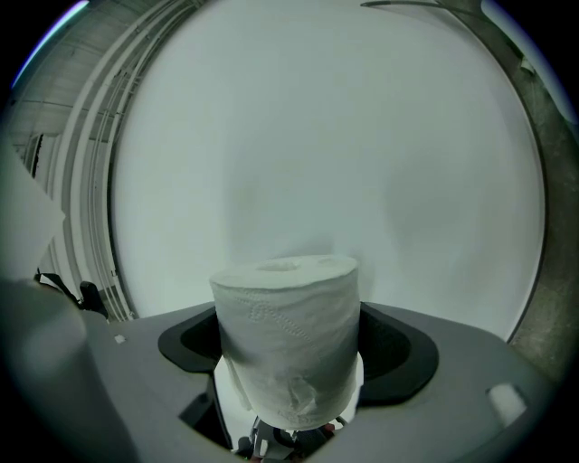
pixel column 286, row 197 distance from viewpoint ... 19.4 centimetres.
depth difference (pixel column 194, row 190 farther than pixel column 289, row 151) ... 4.3 centimetres.
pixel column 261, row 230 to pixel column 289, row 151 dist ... 12.5 centimetres.
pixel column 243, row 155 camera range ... 19.1 centimetres.
